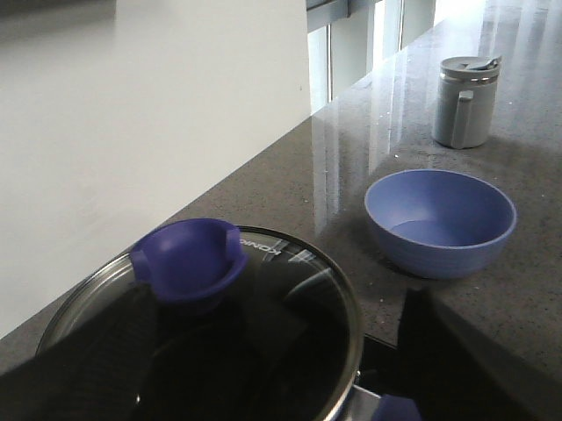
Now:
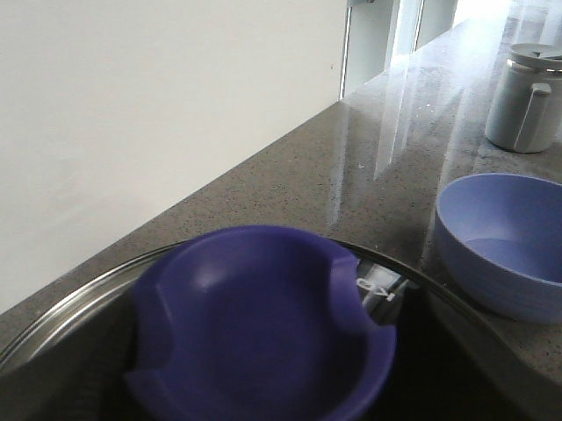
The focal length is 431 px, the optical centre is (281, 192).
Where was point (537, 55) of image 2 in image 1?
[464, 67]
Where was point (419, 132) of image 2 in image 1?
[377, 138]
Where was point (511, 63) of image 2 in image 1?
[443, 76]
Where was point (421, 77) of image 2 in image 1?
[385, 87]
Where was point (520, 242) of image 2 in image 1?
[441, 221]
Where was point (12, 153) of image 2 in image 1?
[51, 186]
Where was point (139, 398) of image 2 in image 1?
on the gripper
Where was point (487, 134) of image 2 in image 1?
[433, 135]
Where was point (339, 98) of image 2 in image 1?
[311, 113]
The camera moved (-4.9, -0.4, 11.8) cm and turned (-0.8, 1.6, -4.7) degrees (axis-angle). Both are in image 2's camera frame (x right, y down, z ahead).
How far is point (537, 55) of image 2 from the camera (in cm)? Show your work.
In image 1: (464, 67)
Lens distortion: small
Without the rotation = (464, 67) rotated by (0.8, -1.6, 4.7) degrees = (460, 77)
Parallax in x = 460 − 537 = -77 px
Pixels from centre = 460 − 281 = 179 px
Depth = (focal length × move right − pixels from centre × move ahead) / parallax = (431 × (-4.9) − 179 × 11.8) / (-77) = (-2111.9 − 2112.2) / (-77) = -4224.1 / (-77) = 54.9 cm
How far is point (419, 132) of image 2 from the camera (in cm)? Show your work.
In image 1: (377, 138)
Lens distortion: small
Without the rotation = (377, 138) rotated by (0.8, -1.6, 4.7) degrees = (369, 140)
Parallax in x = 369 − 419 = -50 px
Pixels from centre = 369 − 281 = 88 px
Depth = (focal length × move right − pixels from centre × move ahead) / parallax = (431 × (-4.9) − 88 × 11.8) / (-50) = (-2111.9 − 1038.4) / (-50) = -3150.3 / (-50) = 63.0 cm
